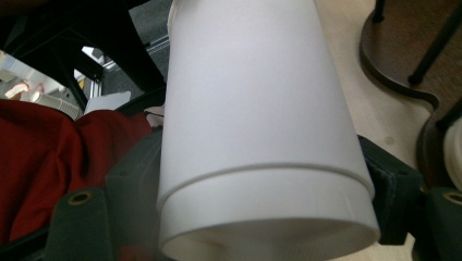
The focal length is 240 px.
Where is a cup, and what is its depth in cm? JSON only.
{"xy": [256, 109], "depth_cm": 5.8}
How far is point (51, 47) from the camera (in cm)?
115.3
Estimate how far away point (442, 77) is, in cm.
16.4
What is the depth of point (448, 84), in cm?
16.1
